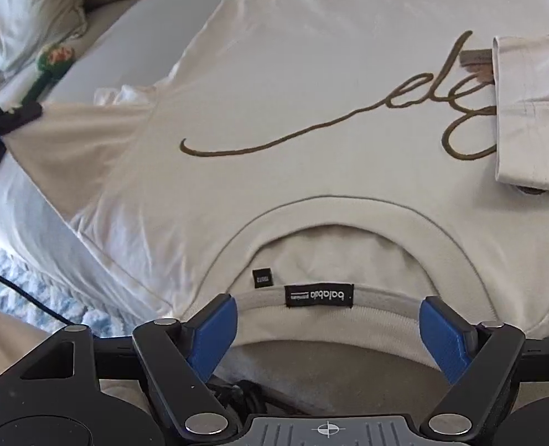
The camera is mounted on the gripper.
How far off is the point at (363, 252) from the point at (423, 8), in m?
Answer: 0.265 metres
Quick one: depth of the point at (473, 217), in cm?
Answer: 17.6 centimetres
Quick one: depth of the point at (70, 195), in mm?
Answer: 297 millimetres
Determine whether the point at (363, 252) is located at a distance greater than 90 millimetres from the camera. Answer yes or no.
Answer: yes
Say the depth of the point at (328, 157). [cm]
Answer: 23.5 centimetres
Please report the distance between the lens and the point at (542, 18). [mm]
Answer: 254 millimetres
